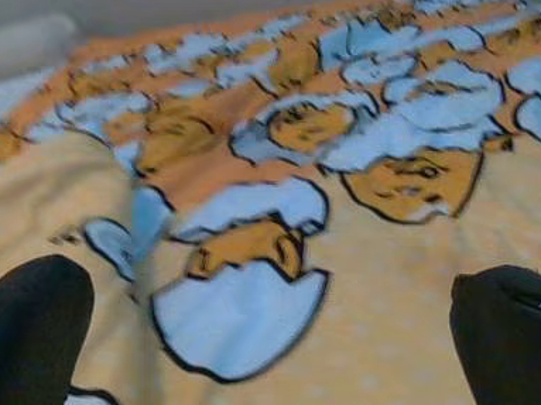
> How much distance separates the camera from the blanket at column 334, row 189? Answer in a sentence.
Relative to the camera, the blanket at column 334, row 189 sits at a depth of 52.7 centimetres.
